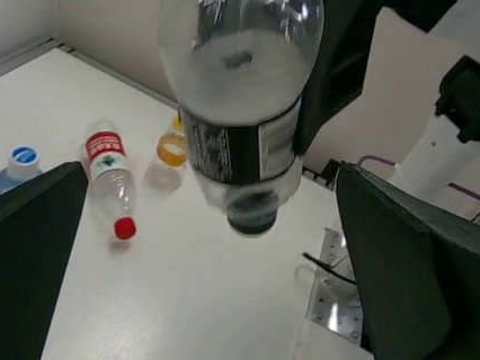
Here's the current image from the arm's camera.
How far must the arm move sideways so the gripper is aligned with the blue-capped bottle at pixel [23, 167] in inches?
left 8.1 inches

